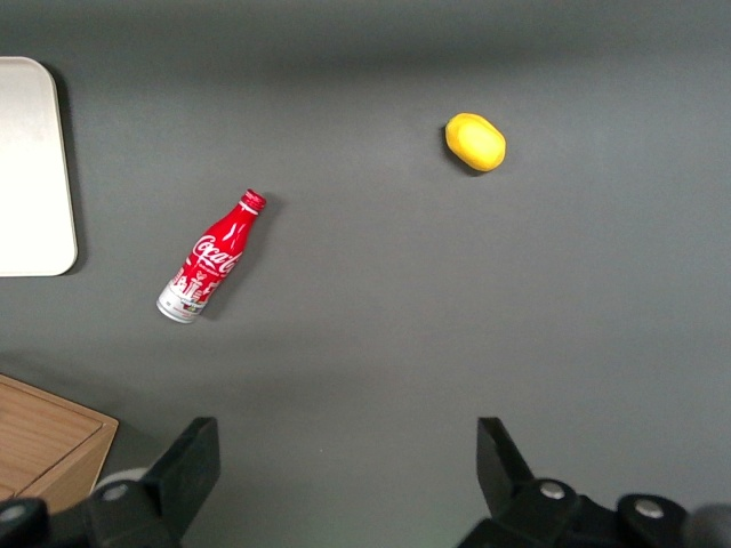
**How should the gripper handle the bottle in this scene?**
Grasp it gently around the middle.

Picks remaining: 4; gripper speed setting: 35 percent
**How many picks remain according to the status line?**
4 picks

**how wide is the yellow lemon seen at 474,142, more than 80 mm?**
no

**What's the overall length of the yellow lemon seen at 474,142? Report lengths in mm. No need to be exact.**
82

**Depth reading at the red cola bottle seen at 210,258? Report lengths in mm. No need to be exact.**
527

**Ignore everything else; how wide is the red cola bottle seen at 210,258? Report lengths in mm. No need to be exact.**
52

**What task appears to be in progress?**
Possibly picking up tabletop objects.

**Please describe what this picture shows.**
A two-fingered black gripper is positioned above a grey surface on which lie a red cola bottle, a yellow lemon, a pale tray-like object and a wooden object, the latter two partly out of view.

